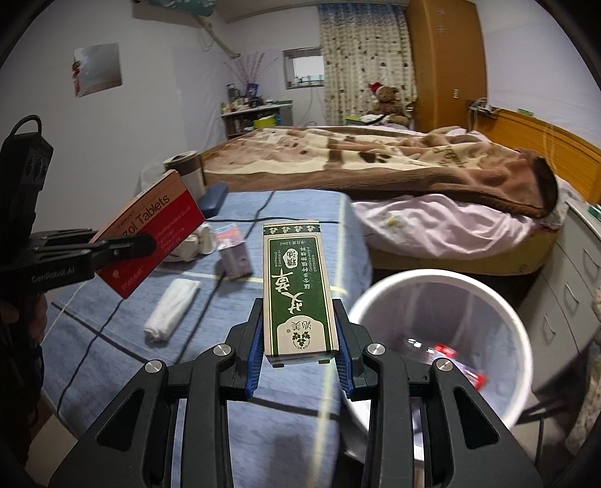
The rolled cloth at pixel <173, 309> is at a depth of 25 centimeters.
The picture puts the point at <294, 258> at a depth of 11 centimeters.
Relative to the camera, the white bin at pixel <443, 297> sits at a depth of 27 centimeters.
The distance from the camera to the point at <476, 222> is 50 centimeters.
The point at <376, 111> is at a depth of 212 centimeters.
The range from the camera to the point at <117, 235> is 14 centimeters.
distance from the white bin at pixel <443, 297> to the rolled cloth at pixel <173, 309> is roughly 36 centimeters
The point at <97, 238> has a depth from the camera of 13 centimeters.
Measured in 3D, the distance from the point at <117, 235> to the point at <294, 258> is 15 centimeters.
